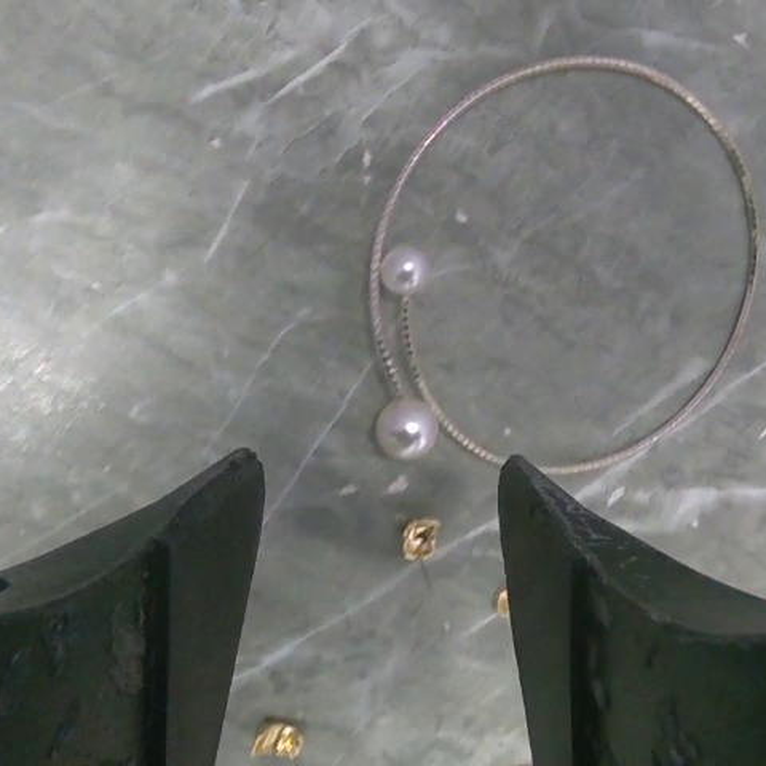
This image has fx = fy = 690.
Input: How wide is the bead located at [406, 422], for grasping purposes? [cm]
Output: 1.7 cm
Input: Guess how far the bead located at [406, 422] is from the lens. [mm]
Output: About 181 mm from the camera.
